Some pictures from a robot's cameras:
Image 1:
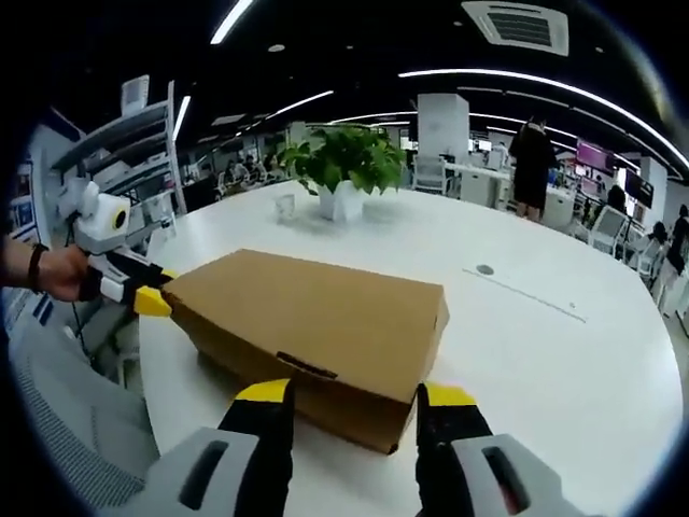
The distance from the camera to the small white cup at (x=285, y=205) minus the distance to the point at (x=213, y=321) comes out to 548mm.
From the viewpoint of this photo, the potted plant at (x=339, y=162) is 548mm away.
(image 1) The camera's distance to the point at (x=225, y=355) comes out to 163mm.
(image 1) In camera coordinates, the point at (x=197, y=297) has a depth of 181mm.
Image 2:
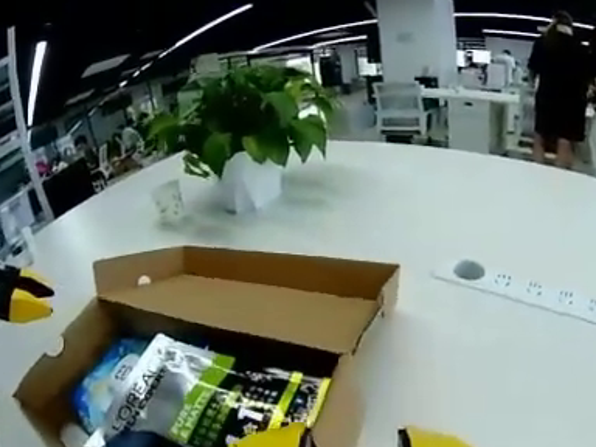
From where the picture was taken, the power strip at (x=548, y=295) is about 291mm away.
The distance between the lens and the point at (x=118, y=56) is 4672mm.
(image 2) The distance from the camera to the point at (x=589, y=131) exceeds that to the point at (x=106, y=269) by 1377mm.
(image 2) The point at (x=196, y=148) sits 582mm from the camera.
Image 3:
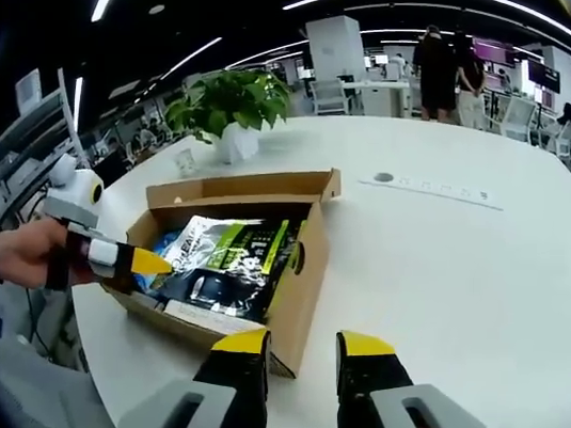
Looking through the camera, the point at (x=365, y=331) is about 189mm away.
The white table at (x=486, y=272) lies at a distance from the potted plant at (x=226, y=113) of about 644mm.
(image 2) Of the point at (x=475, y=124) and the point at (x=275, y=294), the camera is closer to the point at (x=275, y=294).
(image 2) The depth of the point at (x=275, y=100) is 523mm.
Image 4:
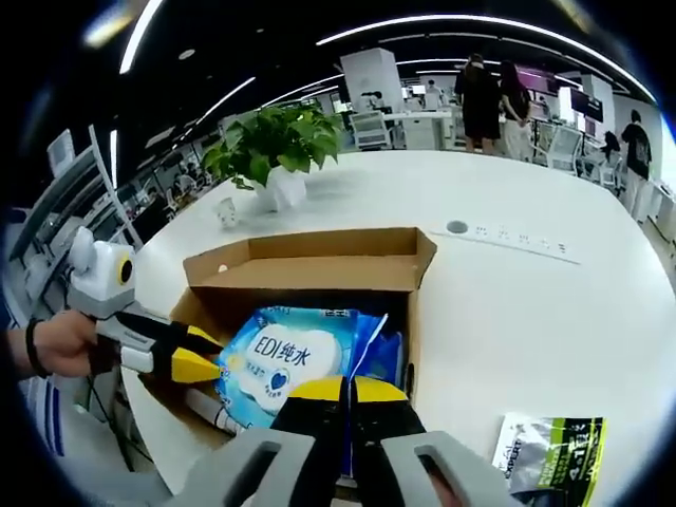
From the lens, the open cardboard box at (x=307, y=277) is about 236mm away.
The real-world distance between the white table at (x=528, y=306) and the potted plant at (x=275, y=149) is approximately 570mm.
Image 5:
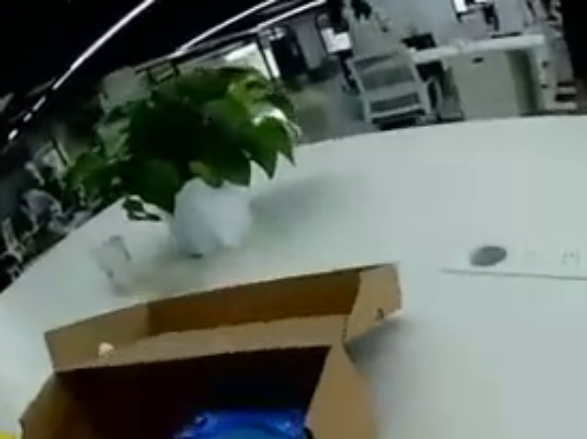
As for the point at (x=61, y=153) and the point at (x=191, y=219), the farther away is the point at (x=61, y=153).
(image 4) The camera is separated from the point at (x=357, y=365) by 119mm.
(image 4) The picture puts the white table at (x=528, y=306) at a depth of 214mm.
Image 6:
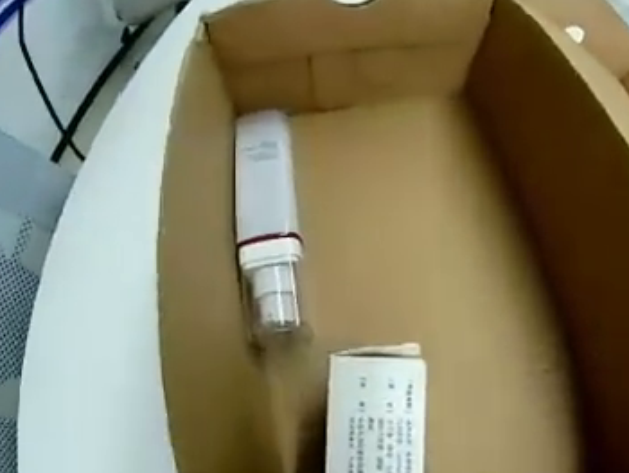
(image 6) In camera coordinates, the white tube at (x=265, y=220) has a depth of 166mm.
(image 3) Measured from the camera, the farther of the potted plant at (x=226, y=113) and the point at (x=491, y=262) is the potted plant at (x=226, y=113).
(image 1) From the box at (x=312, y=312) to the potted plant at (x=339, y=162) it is 508mm.
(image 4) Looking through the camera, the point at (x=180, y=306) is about 236mm away.
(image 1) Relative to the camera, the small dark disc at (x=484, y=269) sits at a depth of 415mm.
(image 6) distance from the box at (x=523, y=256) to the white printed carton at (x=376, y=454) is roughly 135mm
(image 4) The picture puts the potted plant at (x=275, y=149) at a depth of 448mm.
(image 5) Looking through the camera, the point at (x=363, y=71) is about 3152mm away.
